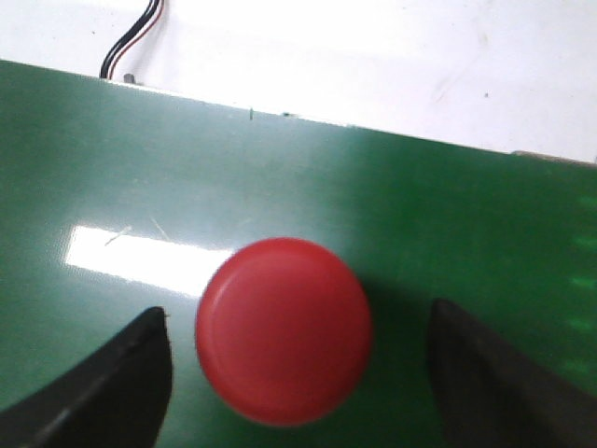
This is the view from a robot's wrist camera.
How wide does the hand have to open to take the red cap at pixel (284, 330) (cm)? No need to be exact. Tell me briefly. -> The true width of the red cap at pixel (284, 330) is 4cm.
